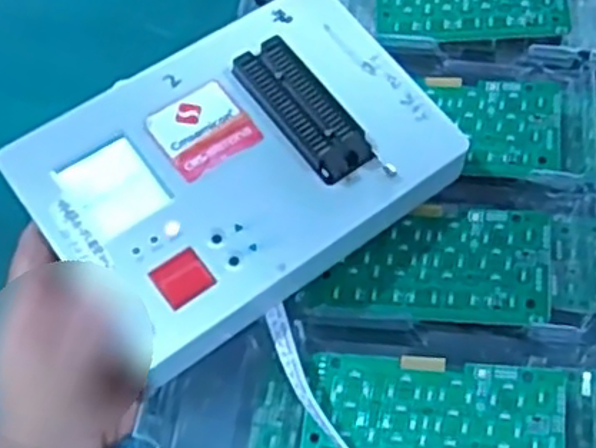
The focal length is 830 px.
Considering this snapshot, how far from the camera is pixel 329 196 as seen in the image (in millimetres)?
312

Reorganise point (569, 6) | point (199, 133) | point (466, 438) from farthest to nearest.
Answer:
point (569, 6), point (199, 133), point (466, 438)

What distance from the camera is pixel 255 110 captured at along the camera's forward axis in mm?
327

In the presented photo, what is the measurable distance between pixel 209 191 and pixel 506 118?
137mm

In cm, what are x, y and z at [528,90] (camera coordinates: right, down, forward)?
(10.3, -6.0, 36.1)

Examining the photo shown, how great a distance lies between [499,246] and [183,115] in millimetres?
135

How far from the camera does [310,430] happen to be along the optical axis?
30.8cm

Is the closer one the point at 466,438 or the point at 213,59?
the point at 466,438

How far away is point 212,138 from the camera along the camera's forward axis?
32.3 centimetres

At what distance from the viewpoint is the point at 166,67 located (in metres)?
0.338

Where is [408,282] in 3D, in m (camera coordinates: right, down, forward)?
(0.044, 0.023, 0.329)

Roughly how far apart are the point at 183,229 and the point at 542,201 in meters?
0.150

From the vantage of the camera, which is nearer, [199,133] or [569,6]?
[199,133]

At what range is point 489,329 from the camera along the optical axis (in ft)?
1.047

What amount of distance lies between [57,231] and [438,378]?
0.147 meters

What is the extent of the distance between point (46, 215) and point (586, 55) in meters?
0.247

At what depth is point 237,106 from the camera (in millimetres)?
328

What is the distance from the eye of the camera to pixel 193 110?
0.329 metres

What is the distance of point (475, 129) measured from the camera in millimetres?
359

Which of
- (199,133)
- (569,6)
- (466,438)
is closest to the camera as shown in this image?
(466,438)

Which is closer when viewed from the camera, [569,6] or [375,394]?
[375,394]

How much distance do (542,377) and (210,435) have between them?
12.4 cm

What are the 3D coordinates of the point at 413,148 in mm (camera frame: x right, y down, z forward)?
(45, -29, 318)
